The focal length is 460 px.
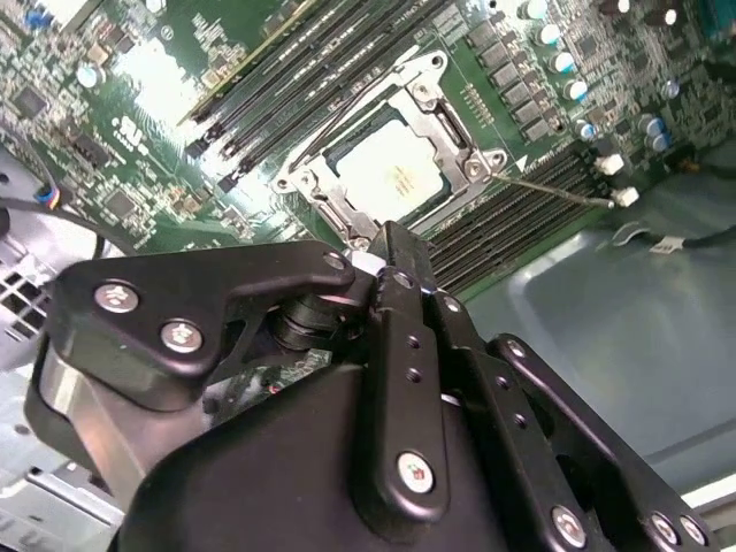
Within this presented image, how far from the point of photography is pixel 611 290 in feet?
0.703

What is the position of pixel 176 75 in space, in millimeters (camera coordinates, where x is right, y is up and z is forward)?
(-88, 92, 209)

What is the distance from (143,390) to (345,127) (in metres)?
0.177

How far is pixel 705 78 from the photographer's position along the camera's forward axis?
215 mm

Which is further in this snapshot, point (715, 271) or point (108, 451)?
point (715, 271)

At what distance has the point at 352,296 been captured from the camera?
0.114 m

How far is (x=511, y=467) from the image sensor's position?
2.88 inches

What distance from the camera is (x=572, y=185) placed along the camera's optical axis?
0.236 m

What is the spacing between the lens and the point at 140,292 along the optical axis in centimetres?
7.3

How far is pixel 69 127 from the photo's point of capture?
21.9 cm

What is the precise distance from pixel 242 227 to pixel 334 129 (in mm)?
73

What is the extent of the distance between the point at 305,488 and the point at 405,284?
0.070m

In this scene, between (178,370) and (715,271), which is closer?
(178,370)

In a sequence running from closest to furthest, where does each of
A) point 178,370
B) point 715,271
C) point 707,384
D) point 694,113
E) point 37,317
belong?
point 178,370, point 707,384, point 715,271, point 694,113, point 37,317

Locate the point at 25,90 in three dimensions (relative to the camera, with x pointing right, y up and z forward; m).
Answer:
(-0.159, 0.086, 0.211)

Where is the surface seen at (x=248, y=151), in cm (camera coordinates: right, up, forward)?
(-5.8, 6.1, 22.5)

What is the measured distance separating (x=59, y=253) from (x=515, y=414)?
27.9 cm

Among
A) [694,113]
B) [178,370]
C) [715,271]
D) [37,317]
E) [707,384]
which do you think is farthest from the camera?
[37,317]

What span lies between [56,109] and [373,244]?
0.569ft

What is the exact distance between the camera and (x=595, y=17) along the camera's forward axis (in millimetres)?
201

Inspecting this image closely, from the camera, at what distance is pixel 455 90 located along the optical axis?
8.43 inches

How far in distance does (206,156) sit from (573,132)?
0.183 meters

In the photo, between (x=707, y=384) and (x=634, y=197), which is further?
(x=634, y=197)
